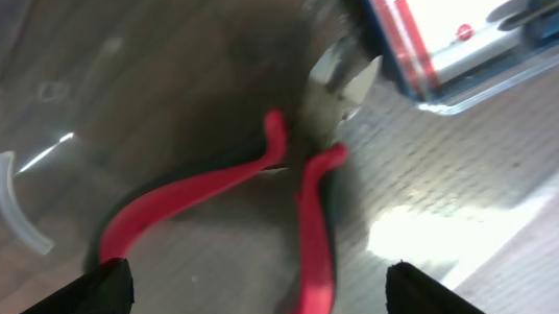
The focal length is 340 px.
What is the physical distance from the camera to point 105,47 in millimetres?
99

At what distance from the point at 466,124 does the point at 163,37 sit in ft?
0.316

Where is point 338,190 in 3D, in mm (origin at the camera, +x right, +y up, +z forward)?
(19, -11, 115)

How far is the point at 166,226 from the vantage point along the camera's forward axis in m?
0.119

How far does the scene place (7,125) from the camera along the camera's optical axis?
10.7 cm

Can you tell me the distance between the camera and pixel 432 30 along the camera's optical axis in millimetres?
91

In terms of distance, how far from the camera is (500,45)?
0.094 metres

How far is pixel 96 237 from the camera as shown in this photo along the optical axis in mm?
120

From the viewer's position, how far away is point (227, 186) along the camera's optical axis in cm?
11.1

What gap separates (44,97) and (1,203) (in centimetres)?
4.5

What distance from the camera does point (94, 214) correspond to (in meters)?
0.117

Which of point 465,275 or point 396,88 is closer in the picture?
point 396,88

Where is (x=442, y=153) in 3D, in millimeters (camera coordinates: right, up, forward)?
(52, 1, 111)

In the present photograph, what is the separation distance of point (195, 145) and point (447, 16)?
0.081 meters

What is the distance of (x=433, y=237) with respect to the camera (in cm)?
12.0

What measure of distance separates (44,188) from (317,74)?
10.1cm

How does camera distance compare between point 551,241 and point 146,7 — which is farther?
point 551,241

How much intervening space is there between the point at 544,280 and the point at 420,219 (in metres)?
0.053

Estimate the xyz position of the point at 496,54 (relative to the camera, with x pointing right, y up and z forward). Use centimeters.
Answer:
(5.9, 2.8, 9.5)

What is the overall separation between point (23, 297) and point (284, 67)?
0.447ft

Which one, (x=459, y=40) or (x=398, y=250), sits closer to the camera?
(x=459, y=40)
